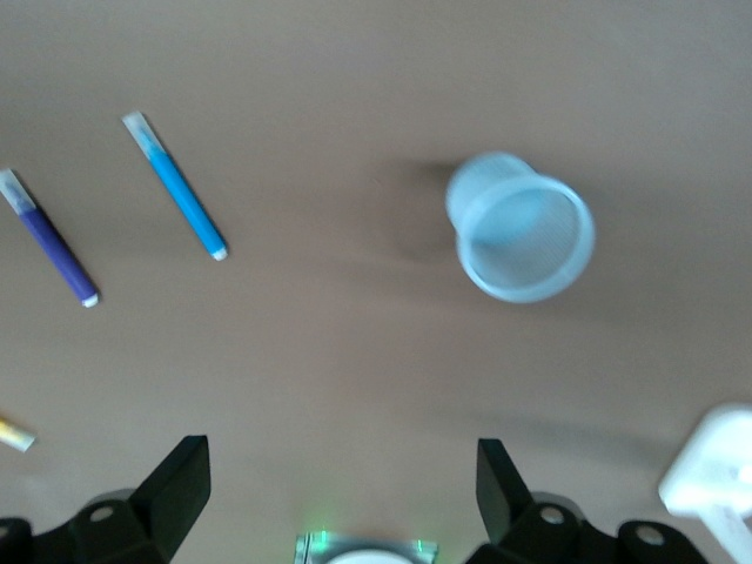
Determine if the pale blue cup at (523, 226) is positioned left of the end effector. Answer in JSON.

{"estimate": false}

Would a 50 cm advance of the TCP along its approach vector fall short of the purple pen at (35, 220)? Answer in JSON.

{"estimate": false}

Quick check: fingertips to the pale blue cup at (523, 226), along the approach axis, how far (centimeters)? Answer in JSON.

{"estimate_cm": 25.0}

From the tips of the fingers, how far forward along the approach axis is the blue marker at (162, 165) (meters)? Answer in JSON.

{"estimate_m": 0.228}

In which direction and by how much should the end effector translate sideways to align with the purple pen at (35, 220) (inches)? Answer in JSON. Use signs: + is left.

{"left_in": 11.3}

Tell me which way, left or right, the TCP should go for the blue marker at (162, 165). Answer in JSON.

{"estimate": "left"}

